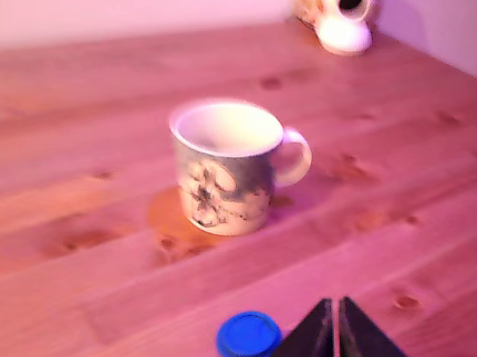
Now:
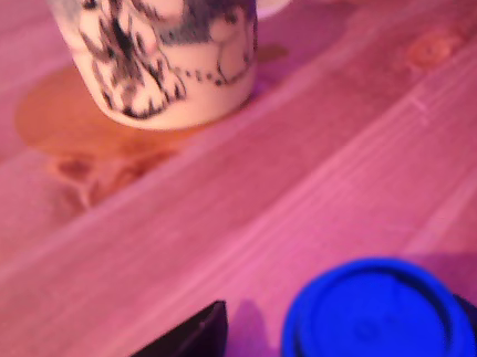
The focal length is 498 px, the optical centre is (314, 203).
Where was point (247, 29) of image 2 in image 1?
[265, 198]
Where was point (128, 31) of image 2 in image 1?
[210, 192]
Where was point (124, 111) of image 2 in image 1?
[198, 221]
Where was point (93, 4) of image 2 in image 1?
[197, 179]
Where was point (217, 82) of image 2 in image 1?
[244, 218]
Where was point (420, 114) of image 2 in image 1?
[342, 257]
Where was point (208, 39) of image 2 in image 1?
[243, 201]
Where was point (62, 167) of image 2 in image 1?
[162, 241]
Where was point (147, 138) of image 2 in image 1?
[204, 236]
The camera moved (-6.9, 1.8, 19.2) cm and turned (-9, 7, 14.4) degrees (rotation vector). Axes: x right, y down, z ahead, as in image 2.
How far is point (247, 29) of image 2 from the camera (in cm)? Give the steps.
Match in image 1: (265, 198)
Lens distortion: small
Corrected for the turn = (265, 198) rotated by (9, -7, -14.4) degrees = (192, 139)
Disparity in y = 139 - 29 = 110 px
Pixels from centre = 139 - 203 = -64 px
Depth = (focal length · move down - pixels from centre · move ahead) / disparity = (498 · 1.8 - (-64) · 19.2) / 110 = (896.4 - (-1228.8)) / 110 = 2125.2 / 110 = 19.3 cm
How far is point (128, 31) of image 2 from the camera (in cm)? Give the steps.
Match in image 1: (210, 192)
Lens distortion: small
Corrected for the turn = (210, 192) rotated by (9, -7, -14.4) degrees = (134, 147)
Disparity in y = 147 - 31 = 116 px
Pixels from centre = 147 - 203 = -56 px
Depth = (focal length · move down - pixels from centre · move ahead) / disparity = (498 · 1.8 - (-56) · 19.2) / 116 = (896.4 - (-1075.2)) / 116 = 1971.6 / 116 = 17.0 cm
